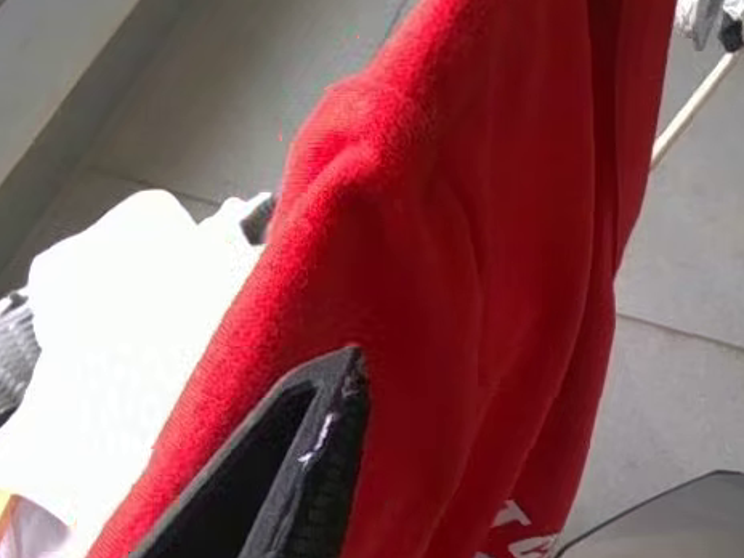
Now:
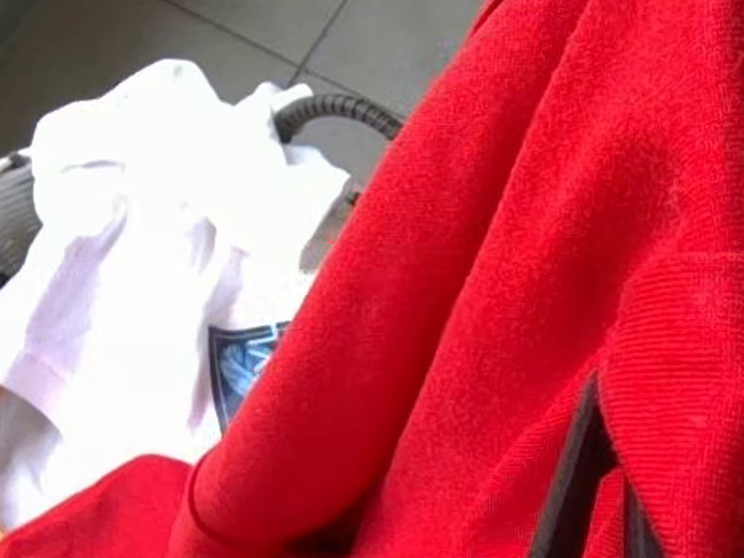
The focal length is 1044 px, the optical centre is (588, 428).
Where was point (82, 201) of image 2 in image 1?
[75, 334]
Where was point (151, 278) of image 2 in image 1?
[145, 379]
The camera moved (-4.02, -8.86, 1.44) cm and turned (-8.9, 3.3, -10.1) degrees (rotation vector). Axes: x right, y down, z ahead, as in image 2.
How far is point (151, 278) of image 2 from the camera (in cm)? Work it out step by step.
Same point in image 1: (145, 379)
Lens distortion: small
Without the rotation = (145, 379) rotated by (8.9, -3.3, 10.1) degrees = (91, 124)
Parallax in y = 124 - 278 = -154 px
Pixels from centre = 124 - 428 = -304 px
Depth = (focal length * move down - pixels from centre * move ahead) / parallax = (1044 * (-8.86) - (-304) * 1.44) / (-154) = (-9249.84 - (-437.76)) / (-154) = -8812.08 / (-154) = 57.2 cm
